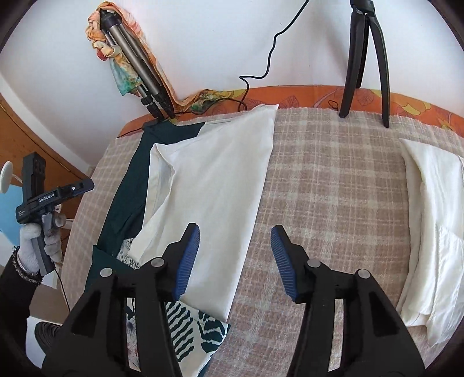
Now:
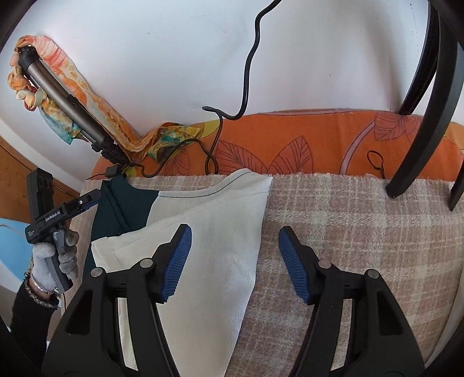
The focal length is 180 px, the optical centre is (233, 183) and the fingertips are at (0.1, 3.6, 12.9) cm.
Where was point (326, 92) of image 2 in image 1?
[307, 75]
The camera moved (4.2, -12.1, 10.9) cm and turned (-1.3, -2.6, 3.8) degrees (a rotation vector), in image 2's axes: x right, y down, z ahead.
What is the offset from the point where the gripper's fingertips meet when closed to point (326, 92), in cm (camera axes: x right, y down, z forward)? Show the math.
In image 1: (307, 75)
Lens distortion: too large to triangulate
Depth by eye ≈ 14.0 cm
Right of the camera ≈ 9.0 cm
Down from the camera ≈ -8.8 cm
Offset = (right, down, depth) - fingertips = (9.0, -8.8, 14.0) - (0.1, 3.6, 12.9) = (8.9, -12.4, 1.1) cm
Between the fingers? no
